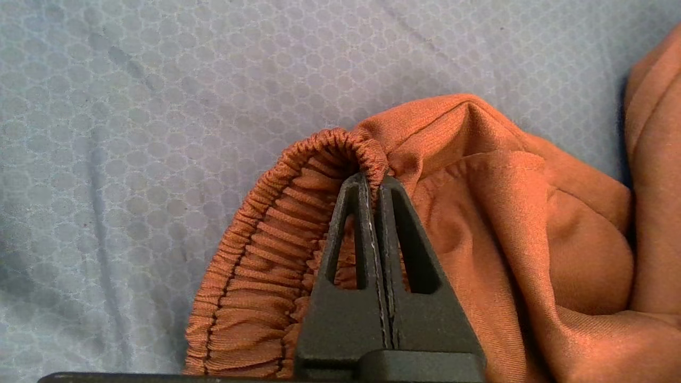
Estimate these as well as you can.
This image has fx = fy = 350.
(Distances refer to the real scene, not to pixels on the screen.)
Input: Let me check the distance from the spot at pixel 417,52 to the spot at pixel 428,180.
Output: 2.5 inches
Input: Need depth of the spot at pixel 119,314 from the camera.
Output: 4.7 inches
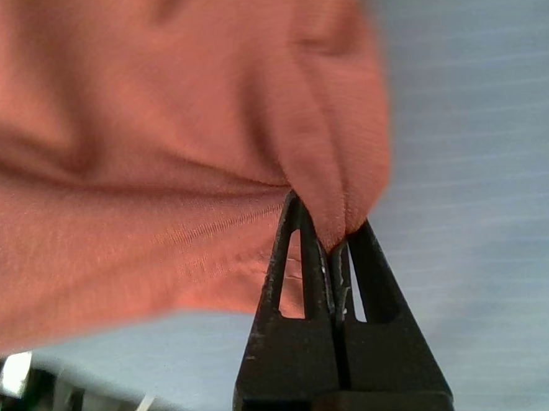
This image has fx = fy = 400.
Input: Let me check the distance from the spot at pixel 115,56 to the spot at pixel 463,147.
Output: 4.3 inches
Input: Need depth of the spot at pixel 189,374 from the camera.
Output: 7.3 inches
